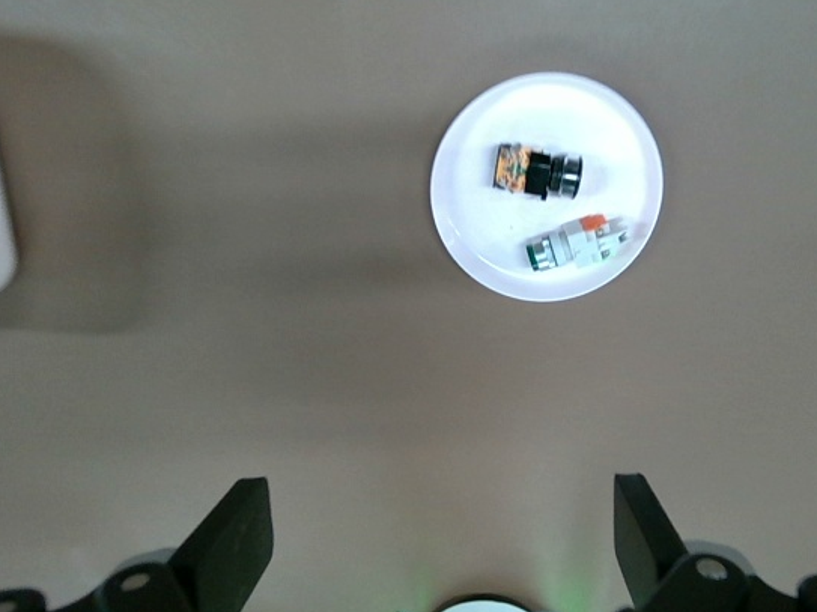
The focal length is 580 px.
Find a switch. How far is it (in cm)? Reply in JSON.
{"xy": [580, 244], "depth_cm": 46.3}
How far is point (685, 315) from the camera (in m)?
0.520
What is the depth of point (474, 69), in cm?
45.1
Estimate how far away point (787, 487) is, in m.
0.585
